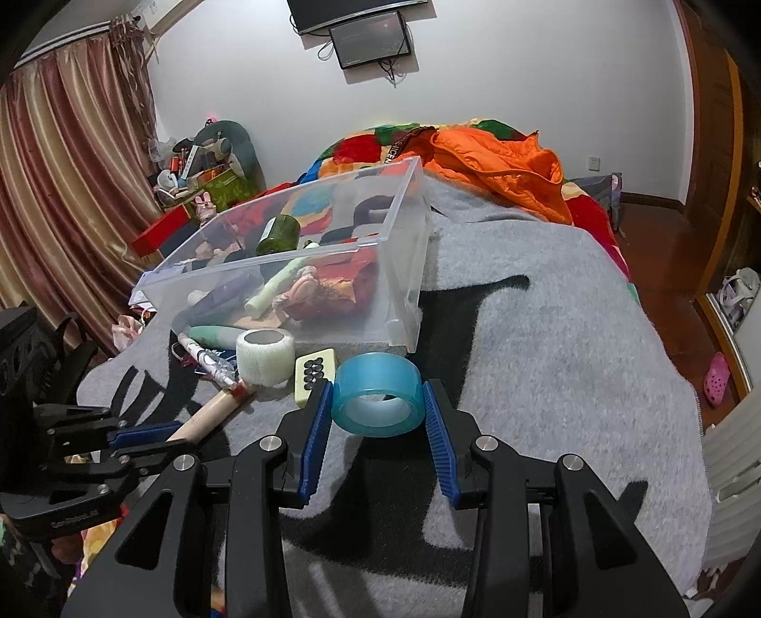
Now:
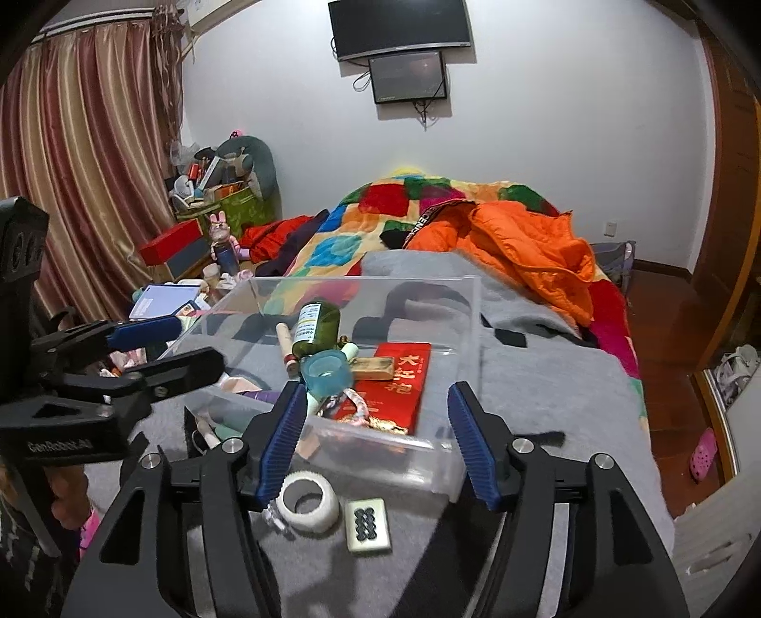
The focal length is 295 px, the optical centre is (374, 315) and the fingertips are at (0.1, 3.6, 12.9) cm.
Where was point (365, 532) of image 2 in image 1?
[312, 380]
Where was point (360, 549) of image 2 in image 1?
[307, 398]
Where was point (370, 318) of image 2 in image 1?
[337, 230]
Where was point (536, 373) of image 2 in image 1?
[491, 238]
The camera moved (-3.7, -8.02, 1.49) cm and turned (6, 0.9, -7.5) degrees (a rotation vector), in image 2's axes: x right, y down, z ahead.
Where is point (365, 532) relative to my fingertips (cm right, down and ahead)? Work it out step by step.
Same point in image 1: (312, 380)
Lens distortion: too large to triangulate
Depth ≈ 13.9 cm
Right of the camera ≈ -0.6 cm
Down from the camera ≈ 12.8 cm
From the fingertips = (right, down, depth) - fingertips = (-0.6, 12.8, 13.9) - (0.1, 3.6, 12.9) = (-0.7, 9.2, 1.0) cm
Would the fingertips close on that exact spot? no
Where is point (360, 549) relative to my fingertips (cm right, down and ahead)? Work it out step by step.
Same point in image 1: (307, 398)
Lens distortion: too large to triangulate
Depth ≈ 12.9 cm
Right of the camera ≈ -0.8 cm
Down from the camera ≈ 13.4 cm
From the fingertips = (right, down, depth) - fingertips = (-0.8, 13.4, 12.9) - (0.1, 3.6, 12.9) = (-0.9, 9.8, 0.0) cm
Would the fingertips close on that exact spot? no
